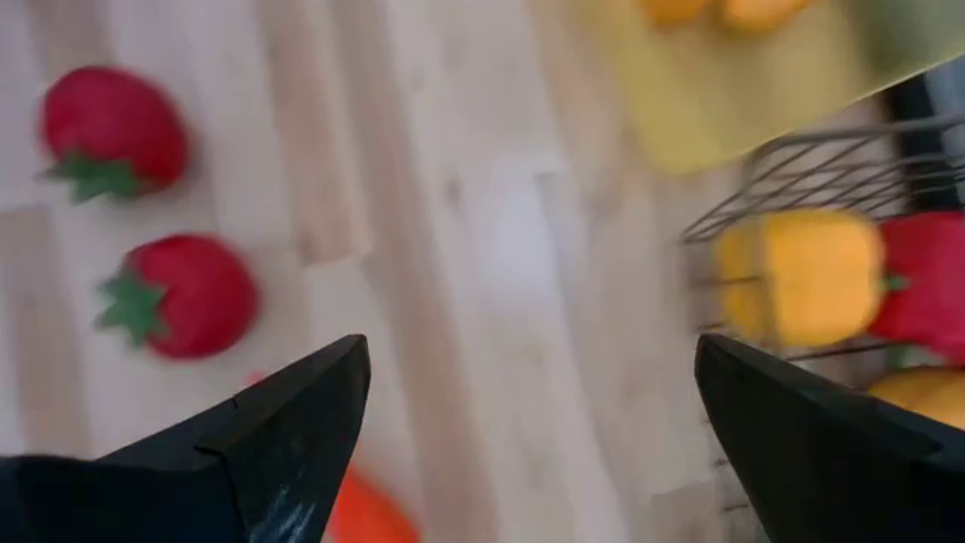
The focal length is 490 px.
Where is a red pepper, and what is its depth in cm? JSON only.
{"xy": [928, 279], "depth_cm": 25.5}
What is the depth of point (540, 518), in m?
0.297
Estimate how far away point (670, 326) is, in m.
0.313
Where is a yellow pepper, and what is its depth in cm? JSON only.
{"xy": [802, 272], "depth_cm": 24.9}
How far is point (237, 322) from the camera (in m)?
0.256
